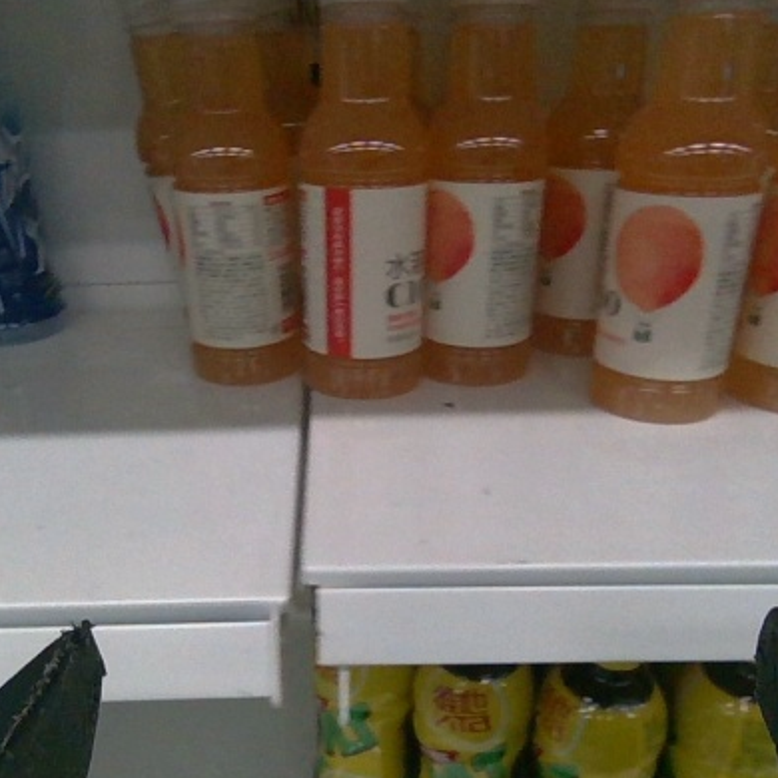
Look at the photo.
(1) Tell me the along-axis distance from the gripper's tips to the shelf joint near (302,583). A rough figure will do. Don't use digits.
Solution: sixteen centimetres
(2) Is the shelf joint near (302,583) to the gripper's left or to its right?
Solution: left
